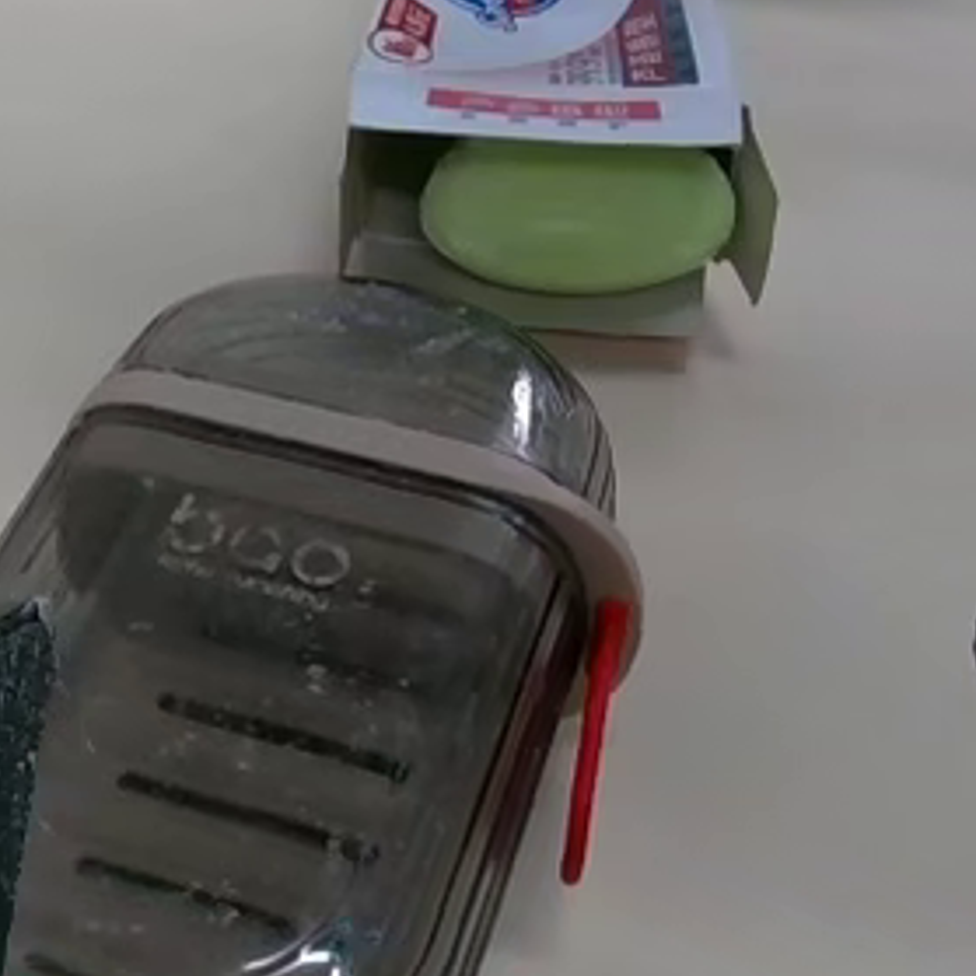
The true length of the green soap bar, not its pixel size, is 4.8 cm.
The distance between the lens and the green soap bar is 20.8 cm.
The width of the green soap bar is 2.2 cm.
